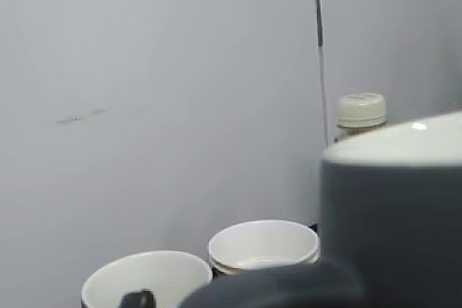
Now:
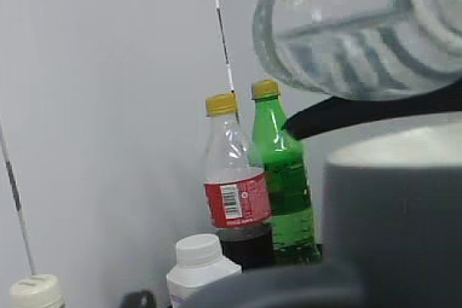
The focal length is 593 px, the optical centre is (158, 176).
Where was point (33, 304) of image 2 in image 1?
[360, 115]
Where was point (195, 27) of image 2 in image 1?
out of view
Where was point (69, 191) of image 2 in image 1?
[367, 36]
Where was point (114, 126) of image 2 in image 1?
out of view
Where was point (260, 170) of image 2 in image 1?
out of view
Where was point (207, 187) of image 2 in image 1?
out of view
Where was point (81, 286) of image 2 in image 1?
hidden
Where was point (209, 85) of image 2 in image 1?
out of view
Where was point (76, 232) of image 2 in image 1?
[367, 77]
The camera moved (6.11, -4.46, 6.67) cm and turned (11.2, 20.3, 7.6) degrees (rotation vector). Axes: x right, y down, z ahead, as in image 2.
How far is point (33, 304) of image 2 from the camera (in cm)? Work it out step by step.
Same point in image 1: (360, 115)
Lens distortion: small
Corrected for the turn = (360, 115) rotated by (-11.2, -20.3, -7.6) degrees = (141, 221)
Disparity in x = 141 - 33 = 108 px
Pixels from centre = 141 - 158 = -17 px
Depth = (focal length · move right - pixels from centre · move ahead) / disparity = (593 · 6.11 - (-17) · 6.67) / 108 = (3623.23 - (-113.39)) / 108 = 3736.62 / 108 = 34.6 cm
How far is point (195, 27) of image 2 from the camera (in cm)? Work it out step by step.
Same point in image 1: out of view, so can't triangulate
Depth by eye ≈ 79.2 cm
